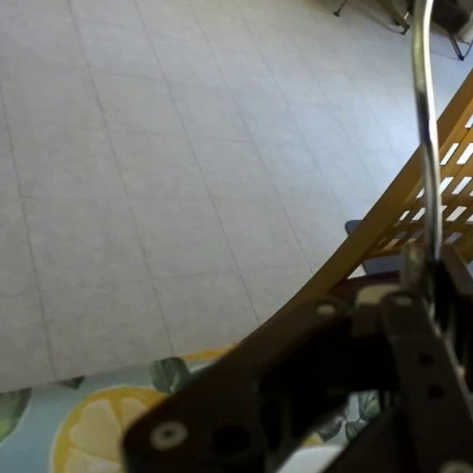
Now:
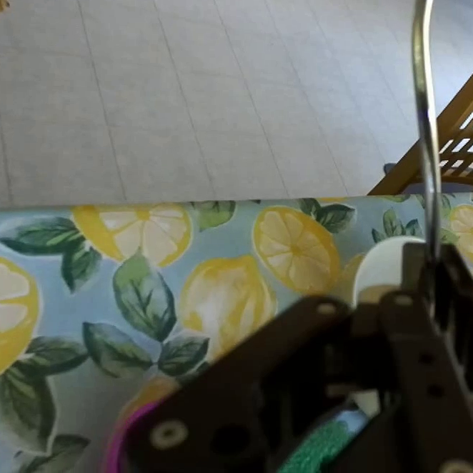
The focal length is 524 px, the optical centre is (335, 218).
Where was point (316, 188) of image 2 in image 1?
[269, 256]
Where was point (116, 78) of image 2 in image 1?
[36, 143]
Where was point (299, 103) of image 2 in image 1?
[250, 160]
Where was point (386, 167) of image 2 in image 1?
[348, 226]
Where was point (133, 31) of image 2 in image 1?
[59, 90]
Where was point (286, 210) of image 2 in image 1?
[126, 391]
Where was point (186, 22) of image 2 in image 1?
[122, 78]
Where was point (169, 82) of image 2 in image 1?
[99, 145]
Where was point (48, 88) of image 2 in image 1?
out of view
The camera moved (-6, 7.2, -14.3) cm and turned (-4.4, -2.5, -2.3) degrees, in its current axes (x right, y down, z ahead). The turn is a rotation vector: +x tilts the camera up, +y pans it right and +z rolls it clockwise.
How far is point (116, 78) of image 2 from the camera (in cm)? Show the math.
Same point in image 1: (36, 143)
Lens distortion: small
Without the rotation = (36, 143) rotated by (4.4, 2.5, 2.3) degrees = (65, 92)
Parallax in x = 65 - 116 = -51 px
Pixels from centre = 65 - 335 = -270 px
Depth = (focal length * move right - pixels from centre * move ahead) / parallax = (524 * (-6) - (-270) * (-14.3)) / (-51) = (-3144 - 3861) / (-51) = -7005 / (-51) = 137.4 cm
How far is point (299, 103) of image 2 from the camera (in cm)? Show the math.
Same point in image 1: (250, 160)
Lens distortion: small
Without the rotation = (250, 160) rotated by (4.4, 2.5, 2.3) degrees = (276, 116)
Parallax in x = 276 - 299 = -23 px
Pixels from centre = 276 - 335 = -59 px
Depth = (focal length * move right - pixels from centre * move ahead) / parallax = (524 * (-6) - (-59) * (-14.3)) / (-23) = (-3144 - 843.7) / (-23) = -3987.7 / (-23) = 173.4 cm
